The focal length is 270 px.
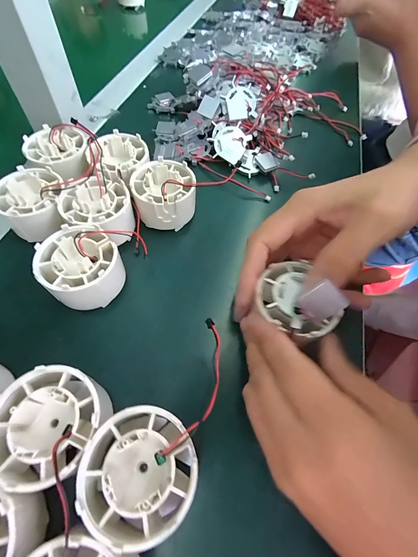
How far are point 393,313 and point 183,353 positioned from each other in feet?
0.749

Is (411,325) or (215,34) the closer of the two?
(411,325)

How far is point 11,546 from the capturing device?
10.6 cm

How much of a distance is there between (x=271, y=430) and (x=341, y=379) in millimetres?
46

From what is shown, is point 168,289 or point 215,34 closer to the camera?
point 168,289

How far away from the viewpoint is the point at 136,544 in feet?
0.354

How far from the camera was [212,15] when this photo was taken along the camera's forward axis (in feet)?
1.705

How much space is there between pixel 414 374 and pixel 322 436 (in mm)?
207

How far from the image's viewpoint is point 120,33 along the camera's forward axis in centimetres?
58.4

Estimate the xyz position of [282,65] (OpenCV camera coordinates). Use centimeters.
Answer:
(11.0, -31.6, 40.4)

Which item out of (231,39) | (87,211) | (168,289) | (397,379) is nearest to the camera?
(87,211)

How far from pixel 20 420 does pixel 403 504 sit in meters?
0.165

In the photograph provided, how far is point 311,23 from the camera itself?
20.33 inches

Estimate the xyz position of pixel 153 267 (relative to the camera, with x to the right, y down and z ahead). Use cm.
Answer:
(-4.8, -0.9, 23.3)

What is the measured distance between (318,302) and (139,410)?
110mm

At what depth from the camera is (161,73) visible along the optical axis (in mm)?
402

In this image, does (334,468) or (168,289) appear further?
(168,289)

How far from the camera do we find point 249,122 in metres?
0.290

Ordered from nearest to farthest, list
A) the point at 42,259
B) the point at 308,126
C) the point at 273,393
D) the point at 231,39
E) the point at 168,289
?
the point at 273,393, the point at 42,259, the point at 168,289, the point at 308,126, the point at 231,39

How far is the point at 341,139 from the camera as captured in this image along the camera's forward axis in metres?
0.324

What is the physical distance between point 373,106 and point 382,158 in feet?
1.162

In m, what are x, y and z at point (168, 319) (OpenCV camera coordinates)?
(-0.034, 0.034, 0.226)

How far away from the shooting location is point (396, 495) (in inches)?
3.88
